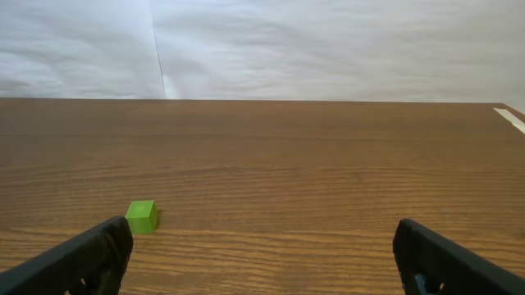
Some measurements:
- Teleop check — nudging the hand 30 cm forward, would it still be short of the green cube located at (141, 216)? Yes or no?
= No.
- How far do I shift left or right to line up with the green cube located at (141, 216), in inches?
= left: 5.6
